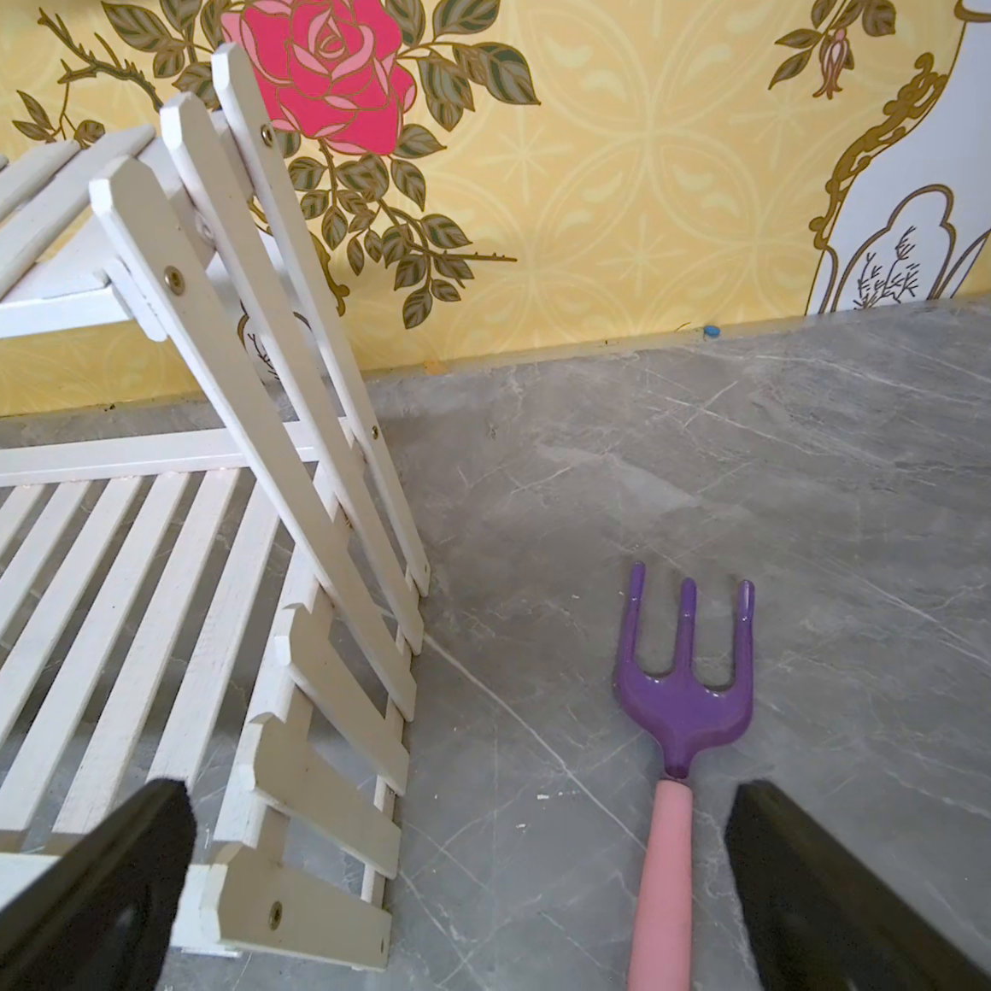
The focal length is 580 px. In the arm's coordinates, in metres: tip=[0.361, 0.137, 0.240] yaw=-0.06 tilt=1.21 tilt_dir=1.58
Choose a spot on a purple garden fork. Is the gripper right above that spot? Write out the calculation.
Purple garden fork: at (684, 713)
Spot straight below the gripper: (540, 960)
Offset right in the picture ≈ 0.086 m
Offset up in the picture ≈ 0.097 m
Picture right, in the arm's axes = (cos(yaw), sin(yaw)) = (cos(-0.06), sin(-0.06)) = (0.998, -0.060)
Picture up, in the arm's axes = (-sin(yaw), cos(yaw)) = (0.060, 0.998)
Move = offset right × picture right + offset up × picture up = 0.086 × (0.998, -0.060) + 0.097 × (0.060, 0.998) = (0.092, 0.092) m
Goal = tip + move = (0.361, 0.137) + (0.092, 0.092) = (0.453, 0.229) m
Distance to move = √(0.092² + 0.092²) = 0.130 m
Lined up (within 0.02 m)? 0.130 ≥ 0.02, so no
